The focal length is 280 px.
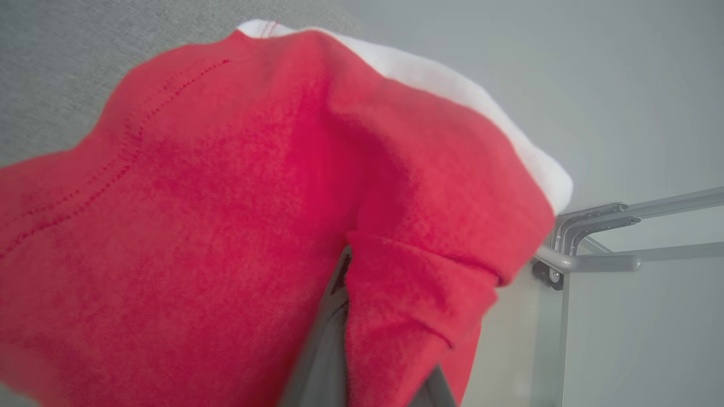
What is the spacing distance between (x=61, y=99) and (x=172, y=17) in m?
0.076

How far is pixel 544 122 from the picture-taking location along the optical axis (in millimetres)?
560

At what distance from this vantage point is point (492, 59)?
485mm

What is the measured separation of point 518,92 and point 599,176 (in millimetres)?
308

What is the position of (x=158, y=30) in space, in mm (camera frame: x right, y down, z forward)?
(-113, -97, 151)

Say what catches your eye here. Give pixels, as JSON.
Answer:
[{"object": "metal frame bracket", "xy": [567, 233]}, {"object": "red garment", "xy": [225, 215]}]

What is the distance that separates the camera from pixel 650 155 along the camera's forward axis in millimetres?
545

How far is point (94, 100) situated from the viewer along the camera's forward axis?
12.7 centimetres

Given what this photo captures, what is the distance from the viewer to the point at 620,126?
513 mm

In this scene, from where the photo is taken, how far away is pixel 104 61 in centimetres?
13.4

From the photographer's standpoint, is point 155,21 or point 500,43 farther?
point 500,43

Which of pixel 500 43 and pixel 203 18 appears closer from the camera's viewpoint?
pixel 203 18

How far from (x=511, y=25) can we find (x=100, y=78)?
20.34 inches

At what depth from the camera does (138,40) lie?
0.144 meters

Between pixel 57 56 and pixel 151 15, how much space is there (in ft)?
0.173

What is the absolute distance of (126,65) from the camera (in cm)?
13.6

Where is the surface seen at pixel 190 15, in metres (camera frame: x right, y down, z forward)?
(-0.102, -0.113, 0.163)
